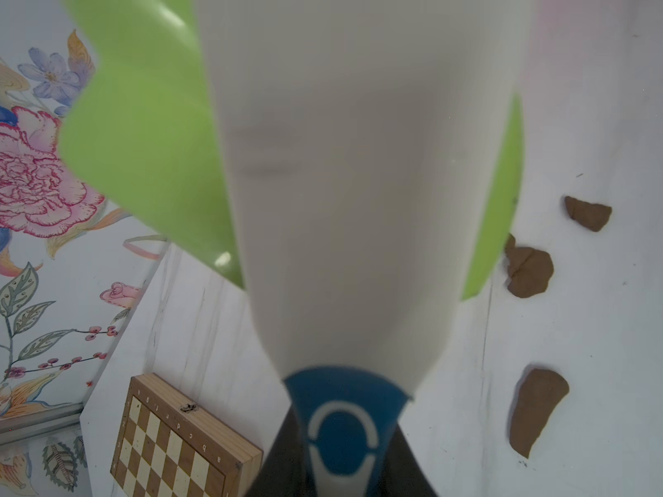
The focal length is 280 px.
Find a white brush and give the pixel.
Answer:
(359, 194)

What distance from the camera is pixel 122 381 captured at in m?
0.475

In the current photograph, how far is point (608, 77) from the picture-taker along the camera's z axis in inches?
7.15

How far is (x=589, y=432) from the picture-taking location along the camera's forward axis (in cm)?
16.4

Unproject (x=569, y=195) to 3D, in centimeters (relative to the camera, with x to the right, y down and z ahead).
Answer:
(16.3, -3.4, 18.5)

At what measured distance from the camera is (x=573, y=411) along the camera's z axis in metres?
0.170

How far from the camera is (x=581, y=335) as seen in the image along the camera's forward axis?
17.2 cm

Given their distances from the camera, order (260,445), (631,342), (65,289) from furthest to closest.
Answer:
1. (65,289)
2. (260,445)
3. (631,342)

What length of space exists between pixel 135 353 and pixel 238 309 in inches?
9.89

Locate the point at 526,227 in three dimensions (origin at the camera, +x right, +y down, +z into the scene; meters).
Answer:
(0.141, -0.014, 0.196)

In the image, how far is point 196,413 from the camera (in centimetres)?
34.5

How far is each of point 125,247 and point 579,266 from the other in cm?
57.6

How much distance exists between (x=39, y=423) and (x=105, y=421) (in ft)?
0.525

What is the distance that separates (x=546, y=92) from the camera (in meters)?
0.200

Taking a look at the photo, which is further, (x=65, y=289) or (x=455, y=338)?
(x=65, y=289)

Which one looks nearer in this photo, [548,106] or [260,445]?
[548,106]

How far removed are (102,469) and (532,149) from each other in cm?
70.6

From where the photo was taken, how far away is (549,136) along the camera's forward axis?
196 millimetres
